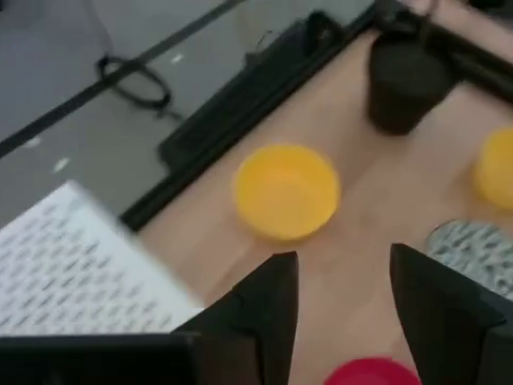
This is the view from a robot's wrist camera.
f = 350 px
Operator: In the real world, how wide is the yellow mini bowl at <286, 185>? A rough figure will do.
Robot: 119 millimetres
